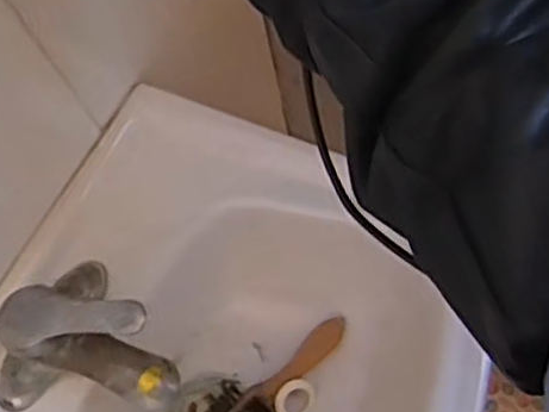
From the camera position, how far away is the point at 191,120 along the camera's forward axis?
0.703 m

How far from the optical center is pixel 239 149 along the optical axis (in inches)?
27.98

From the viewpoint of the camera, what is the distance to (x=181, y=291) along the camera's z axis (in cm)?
74.9

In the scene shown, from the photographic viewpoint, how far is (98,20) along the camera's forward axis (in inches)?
25.70

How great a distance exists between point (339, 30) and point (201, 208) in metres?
0.424

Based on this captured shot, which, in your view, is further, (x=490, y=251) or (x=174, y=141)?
(x=174, y=141)

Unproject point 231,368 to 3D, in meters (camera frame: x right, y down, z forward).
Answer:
(-0.039, 0.154, 0.774)

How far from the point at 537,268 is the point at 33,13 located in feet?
1.399

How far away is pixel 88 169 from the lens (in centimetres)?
70.0

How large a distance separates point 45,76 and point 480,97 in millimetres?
419

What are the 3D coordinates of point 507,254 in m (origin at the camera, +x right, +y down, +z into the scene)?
(0.079, 0.016, 0.261)

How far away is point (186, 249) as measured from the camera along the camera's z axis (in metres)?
0.737

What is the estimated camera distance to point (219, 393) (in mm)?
764

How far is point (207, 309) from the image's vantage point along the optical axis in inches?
29.80

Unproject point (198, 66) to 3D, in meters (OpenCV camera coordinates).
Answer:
(-0.067, -0.126, 0.723)

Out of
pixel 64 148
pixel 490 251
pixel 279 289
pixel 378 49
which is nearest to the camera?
pixel 490 251

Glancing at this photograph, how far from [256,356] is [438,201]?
510mm

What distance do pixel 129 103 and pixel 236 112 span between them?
9.4cm

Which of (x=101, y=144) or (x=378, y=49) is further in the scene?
(x=101, y=144)

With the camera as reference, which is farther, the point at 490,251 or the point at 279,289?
the point at 279,289

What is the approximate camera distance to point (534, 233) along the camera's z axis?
0.253 m

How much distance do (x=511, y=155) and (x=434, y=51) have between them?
0.220 feet

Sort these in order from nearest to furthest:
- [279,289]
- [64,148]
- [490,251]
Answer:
[490,251], [64,148], [279,289]
